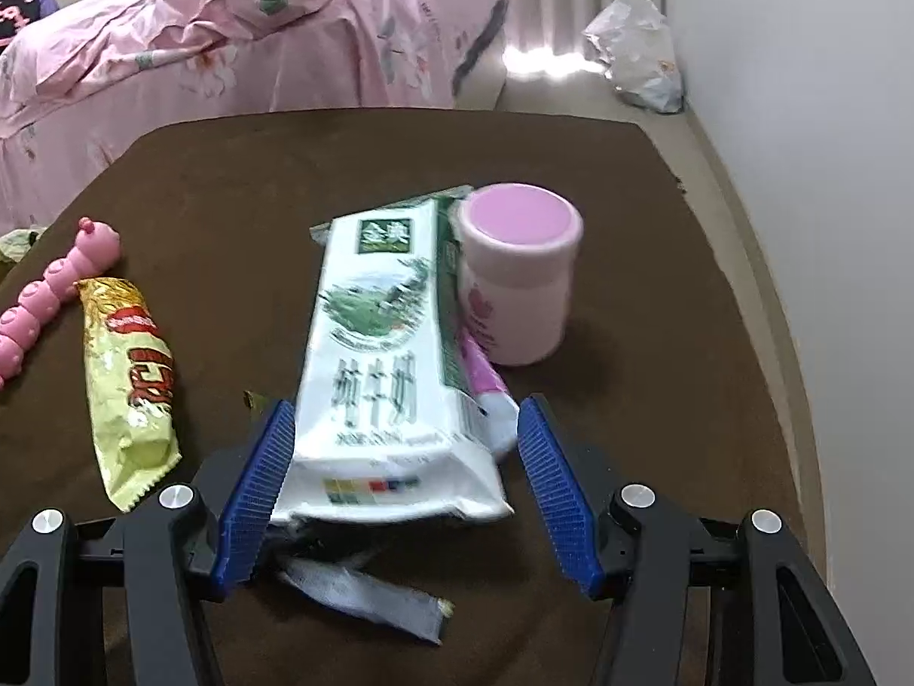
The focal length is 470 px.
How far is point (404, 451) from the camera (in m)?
0.138
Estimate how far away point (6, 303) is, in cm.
26.8
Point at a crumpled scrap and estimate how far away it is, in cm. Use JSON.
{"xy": [359, 597], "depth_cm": 13.1}
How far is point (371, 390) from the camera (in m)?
0.155
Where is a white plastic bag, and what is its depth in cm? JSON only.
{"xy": [634, 54], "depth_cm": 137.7}
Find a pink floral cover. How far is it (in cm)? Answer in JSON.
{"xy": [253, 16], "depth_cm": 43.2}
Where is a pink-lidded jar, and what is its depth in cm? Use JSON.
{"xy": [518, 279], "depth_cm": 17.7}
